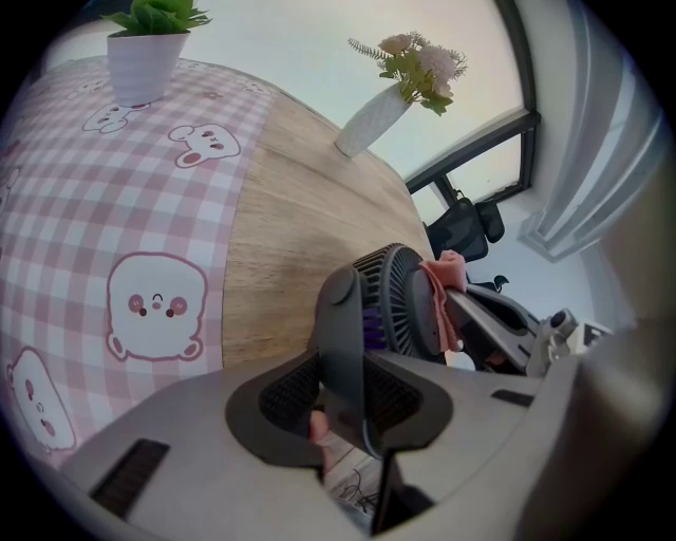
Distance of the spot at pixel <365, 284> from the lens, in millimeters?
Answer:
Roughly 114 mm from the viewpoint.
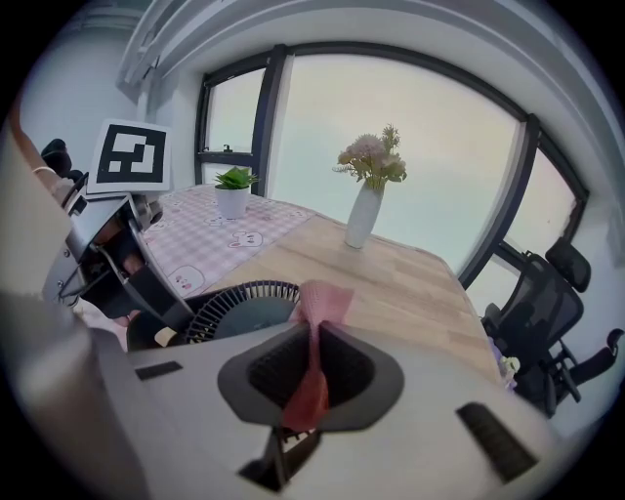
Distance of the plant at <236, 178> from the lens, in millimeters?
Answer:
Roughly 379 mm from the viewpoint.
